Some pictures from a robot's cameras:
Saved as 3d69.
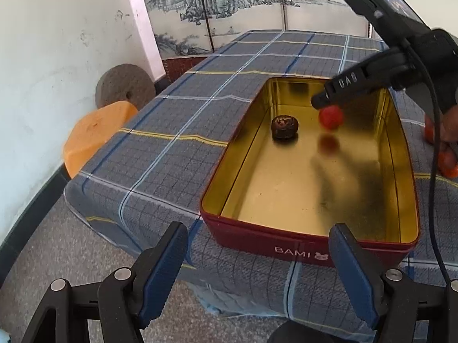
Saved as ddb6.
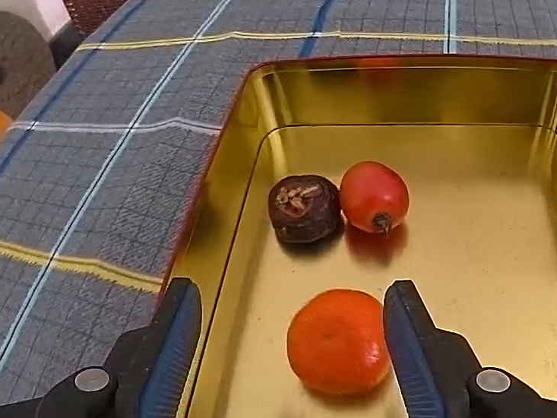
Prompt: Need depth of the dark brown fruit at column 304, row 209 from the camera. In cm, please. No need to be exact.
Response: 21 cm

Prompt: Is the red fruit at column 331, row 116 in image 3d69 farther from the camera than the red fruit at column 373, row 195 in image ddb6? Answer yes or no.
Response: Yes

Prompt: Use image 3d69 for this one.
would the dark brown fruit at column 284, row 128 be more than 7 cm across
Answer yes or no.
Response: No

